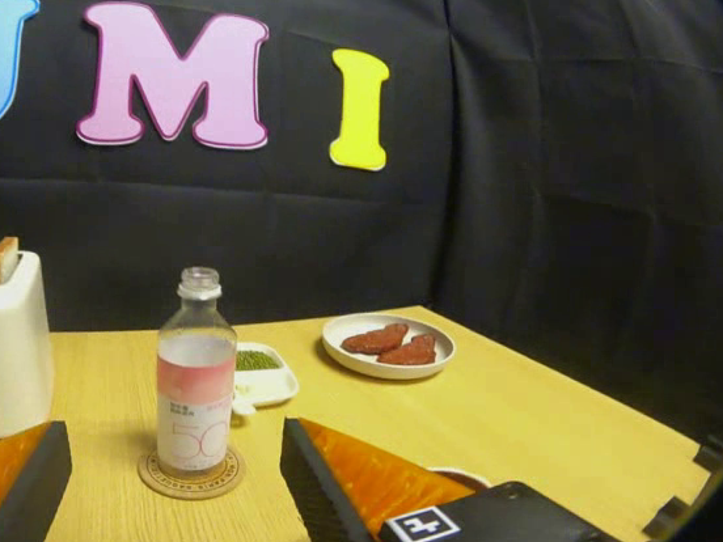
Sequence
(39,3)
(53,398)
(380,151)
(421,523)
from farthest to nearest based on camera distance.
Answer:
(380,151) → (39,3) → (53,398) → (421,523)

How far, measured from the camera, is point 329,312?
96.4 centimetres

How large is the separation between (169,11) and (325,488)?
82.1 centimetres

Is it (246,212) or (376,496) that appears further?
(246,212)

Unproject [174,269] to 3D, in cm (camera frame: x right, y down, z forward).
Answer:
(-32.1, -0.3, 69.3)

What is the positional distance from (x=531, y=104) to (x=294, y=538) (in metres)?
1.202

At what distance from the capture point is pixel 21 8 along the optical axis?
0.402 m

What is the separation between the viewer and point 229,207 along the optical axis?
0.740 m

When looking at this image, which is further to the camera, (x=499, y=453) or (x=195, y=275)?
(x=499, y=453)

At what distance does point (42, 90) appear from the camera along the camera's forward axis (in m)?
0.471

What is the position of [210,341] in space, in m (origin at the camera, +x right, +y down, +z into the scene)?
(-0.100, 0.056, 0.274)

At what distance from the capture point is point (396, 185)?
3.362ft

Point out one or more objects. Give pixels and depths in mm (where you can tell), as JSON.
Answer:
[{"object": "wooden table", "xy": [540, 418]}, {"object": "round coaster", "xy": [190, 477], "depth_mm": 298}, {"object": "plate", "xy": [388, 347], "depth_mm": 630}, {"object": "bottle", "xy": [194, 376], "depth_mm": 271}, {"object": "cup", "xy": [460, 477]}, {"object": "small dish", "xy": [266, 376], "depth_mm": 496}]

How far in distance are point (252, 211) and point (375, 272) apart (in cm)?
37.7

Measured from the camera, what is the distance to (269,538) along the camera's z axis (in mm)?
262

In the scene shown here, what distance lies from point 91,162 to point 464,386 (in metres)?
0.678

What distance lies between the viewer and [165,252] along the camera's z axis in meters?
0.675

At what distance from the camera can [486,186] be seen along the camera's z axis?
3.816ft
